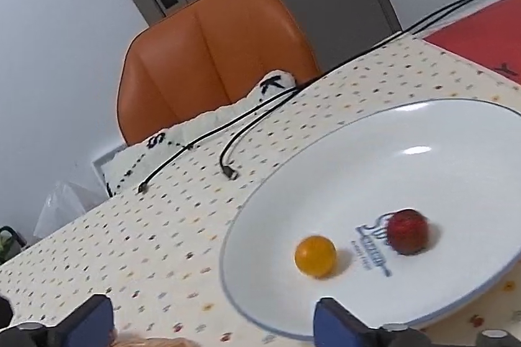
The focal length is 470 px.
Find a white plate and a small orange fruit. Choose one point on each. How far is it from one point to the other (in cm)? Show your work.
White plate: pixel (464, 162), depth ≈ 26.6 cm
Small orange fruit: pixel (316, 255), depth ≈ 26.9 cm
Offset in the image plane ≈ 11.5 cm
Depth offset = 26.9 - 26.6 = 0.3 cm
Total distance = √(offset in the image plane² + depth offset²) = √(11.5² + 0.3²) = 11.5 cm
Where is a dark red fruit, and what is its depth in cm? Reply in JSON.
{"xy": [406, 227], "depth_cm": 24.0}
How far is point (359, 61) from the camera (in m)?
0.549
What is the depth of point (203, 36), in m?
0.975
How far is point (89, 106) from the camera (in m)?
1.789
